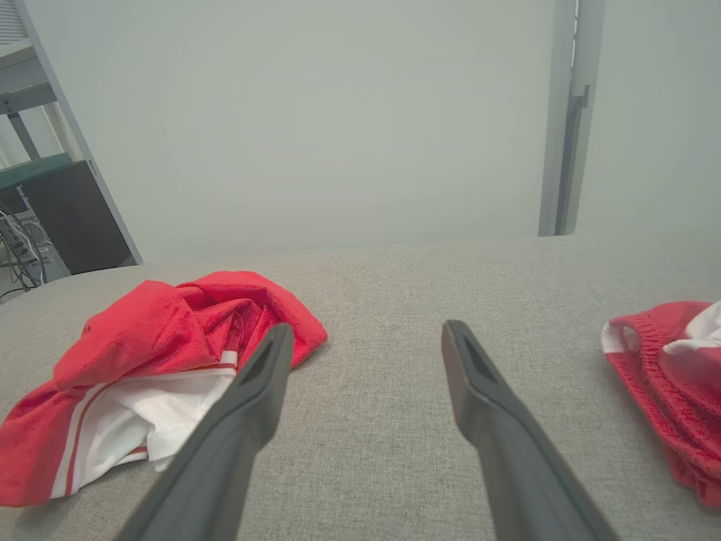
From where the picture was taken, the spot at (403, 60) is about 657 millimeters away.
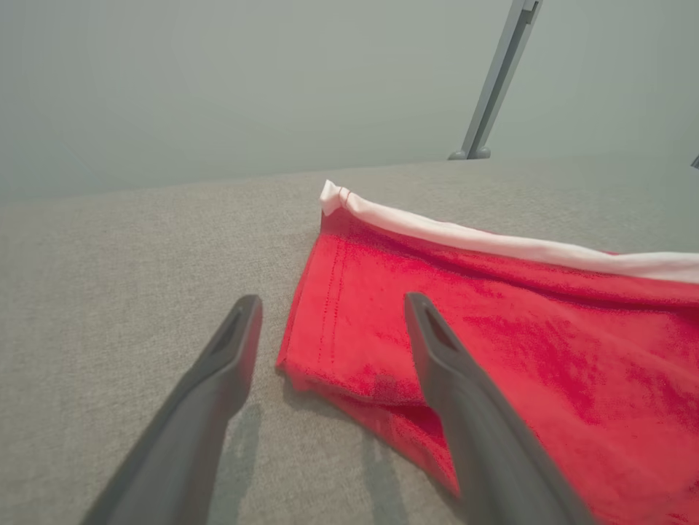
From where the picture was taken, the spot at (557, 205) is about 316 millimeters away.
